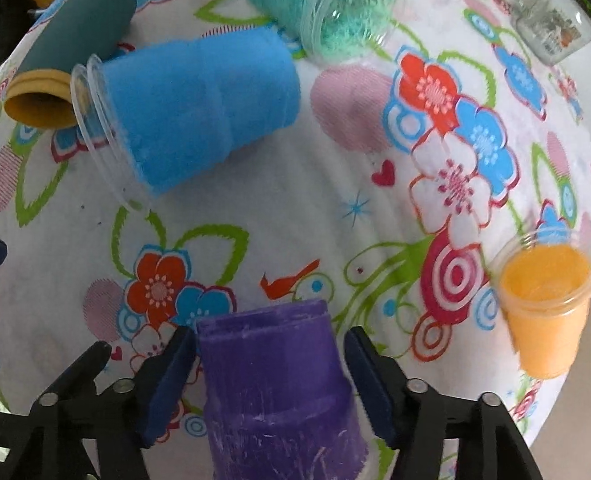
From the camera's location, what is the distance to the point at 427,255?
143 mm

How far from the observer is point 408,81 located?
150 mm

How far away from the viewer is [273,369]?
0.078m

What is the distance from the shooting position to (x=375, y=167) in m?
0.143

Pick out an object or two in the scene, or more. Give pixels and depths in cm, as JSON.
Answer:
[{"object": "blue cup", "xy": [192, 113], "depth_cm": 8.2}, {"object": "purple cup", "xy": [281, 406], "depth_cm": 7.4}, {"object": "flowered counter", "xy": [361, 170], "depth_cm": 14.2}]

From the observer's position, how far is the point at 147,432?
54mm

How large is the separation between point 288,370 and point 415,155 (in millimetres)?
135

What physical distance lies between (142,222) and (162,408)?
9.7 cm

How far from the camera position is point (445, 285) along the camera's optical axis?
0.468 feet

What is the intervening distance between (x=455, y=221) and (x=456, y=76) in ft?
0.388

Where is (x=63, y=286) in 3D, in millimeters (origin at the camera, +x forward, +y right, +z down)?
(122, -141, 26)

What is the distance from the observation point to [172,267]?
0.425 feet

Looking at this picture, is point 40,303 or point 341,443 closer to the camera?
point 341,443

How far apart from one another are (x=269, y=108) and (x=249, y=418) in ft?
0.369

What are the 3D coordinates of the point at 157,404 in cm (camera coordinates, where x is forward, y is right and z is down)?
(6.5, -4.2, 5.0)

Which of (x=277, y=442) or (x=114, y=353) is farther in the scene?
(x=114, y=353)

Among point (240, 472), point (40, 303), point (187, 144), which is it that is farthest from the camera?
point (40, 303)

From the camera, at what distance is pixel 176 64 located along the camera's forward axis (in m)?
0.075
